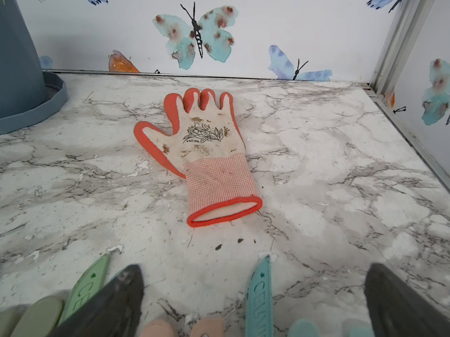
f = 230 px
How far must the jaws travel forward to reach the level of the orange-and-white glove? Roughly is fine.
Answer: 16cm
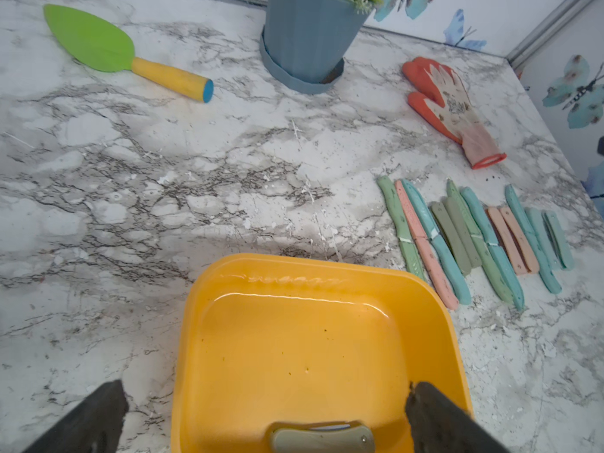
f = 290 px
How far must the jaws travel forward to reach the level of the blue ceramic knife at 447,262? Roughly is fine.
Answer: 24cm
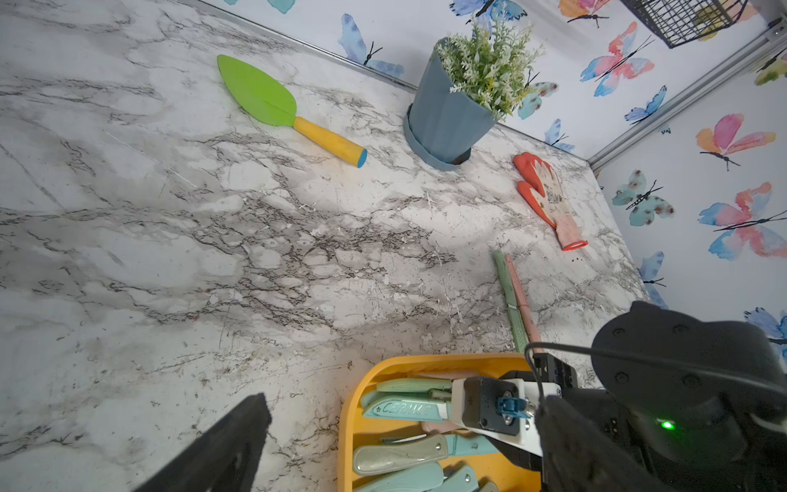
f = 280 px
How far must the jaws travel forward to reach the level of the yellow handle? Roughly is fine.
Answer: 33cm
